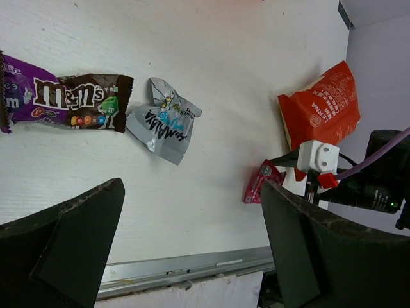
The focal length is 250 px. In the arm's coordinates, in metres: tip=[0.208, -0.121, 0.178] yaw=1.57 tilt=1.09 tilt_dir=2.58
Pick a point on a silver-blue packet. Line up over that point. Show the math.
Silver-blue packet: at (163, 122)
Going straight down, the gripper lands at: (85, 168)
Offset right in the picture ≈ 0.087 m
Offset up in the picture ≈ 0.053 m
Picture right, in the arm's axes = (cos(yaw), sin(yaw)) = (cos(1.57), sin(1.57)) = (0.001, 1.000)
Picture up, in the arm's axes = (-sin(yaw), cos(yaw)) = (-1.000, 0.001)
Move = offset right × picture right + offset up × picture up = 0.087 × (0.001, 1.000) + 0.053 × (-1.000, 0.001) = (-0.053, 0.087) m
Target = tip + move = (0.208, -0.121) + (-0.053, 0.087) = (0.155, -0.034) m
Length of the move = √((-0.053)² + 0.087²) = 0.102 m
Lined up before the move (within 0.02 m)? 0.102 ≥ 0.02, so no
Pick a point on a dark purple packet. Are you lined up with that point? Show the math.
Dark purple packet: at (60, 99)
Going straight down, the gripper lands at: (85, 168)
Offset right in the picture ≈ -0.032 m
Offset up in the picture ≈ 0.064 m
Picture right, in the arm's axes = (cos(yaw), sin(yaw)) = (cos(1.57), sin(1.57)) = (0.001, 1.000)
Picture up, in the arm's axes = (-sin(yaw), cos(yaw)) = (-1.000, 0.001)
Move = offset right × picture right + offset up × picture up = -0.032 × (0.001, 1.000) + 0.064 × (-1.000, 0.001) = (-0.064, -0.032) m
Target = tip + move = (0.208, -0.121) + (-0.064, -0.032) = (0.144, -0.153) m
Length of the move = √((-0.064)² + (-0.032)²) = 0.072 m
Lined up (within 0.02 m)? 0.072 ≥ 0.02, so no
